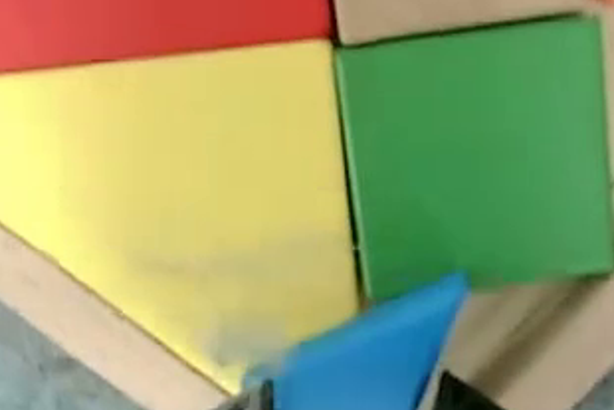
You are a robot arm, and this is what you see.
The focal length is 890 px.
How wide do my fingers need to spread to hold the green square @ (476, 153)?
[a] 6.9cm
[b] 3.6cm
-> [b] 3.6cm
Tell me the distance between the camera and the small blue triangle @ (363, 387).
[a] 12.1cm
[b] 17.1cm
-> [a] 12.1cm
